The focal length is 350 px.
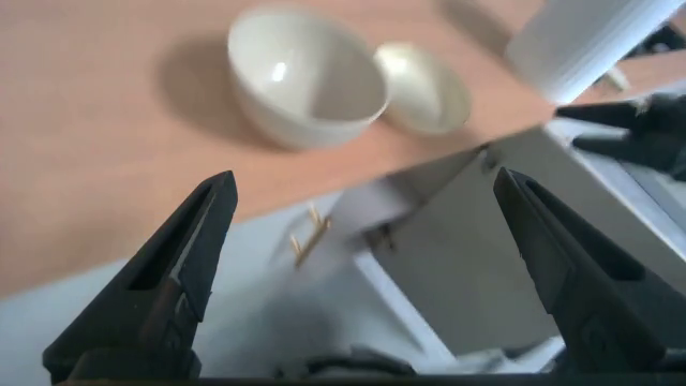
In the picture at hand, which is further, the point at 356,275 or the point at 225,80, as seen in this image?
the point at 356,275

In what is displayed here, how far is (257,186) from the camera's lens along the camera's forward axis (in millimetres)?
263

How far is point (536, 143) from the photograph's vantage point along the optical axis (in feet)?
1.979

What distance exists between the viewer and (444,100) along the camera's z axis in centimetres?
43.1

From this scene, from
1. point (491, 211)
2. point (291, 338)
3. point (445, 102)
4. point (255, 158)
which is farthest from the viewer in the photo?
point (291, 338)

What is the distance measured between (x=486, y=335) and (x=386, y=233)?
1.191 ft

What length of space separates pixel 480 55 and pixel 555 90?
136mm

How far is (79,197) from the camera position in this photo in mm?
211

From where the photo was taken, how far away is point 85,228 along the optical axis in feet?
0.664

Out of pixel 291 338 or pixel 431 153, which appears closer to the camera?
pixel 431 153

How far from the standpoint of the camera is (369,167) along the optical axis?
1.033ft

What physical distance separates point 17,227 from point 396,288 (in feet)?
3.591

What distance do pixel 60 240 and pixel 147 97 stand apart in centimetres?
13.0

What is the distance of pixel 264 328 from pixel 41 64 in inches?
32.41

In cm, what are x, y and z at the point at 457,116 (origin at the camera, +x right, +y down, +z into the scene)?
(13.7, -9.7, 41.8)

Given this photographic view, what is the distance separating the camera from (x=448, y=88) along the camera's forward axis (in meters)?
0.452

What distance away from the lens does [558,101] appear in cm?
56.7

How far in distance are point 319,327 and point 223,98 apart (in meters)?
0.849

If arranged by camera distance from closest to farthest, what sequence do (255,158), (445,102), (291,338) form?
(255,158) → (445,102) → (291,338)

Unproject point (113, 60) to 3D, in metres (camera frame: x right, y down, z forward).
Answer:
(-0.188, -0.112, 0.284)

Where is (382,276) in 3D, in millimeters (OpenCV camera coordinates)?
(133, 265, 1178)

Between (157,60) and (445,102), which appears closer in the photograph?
(157,60)

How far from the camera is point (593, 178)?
552mm
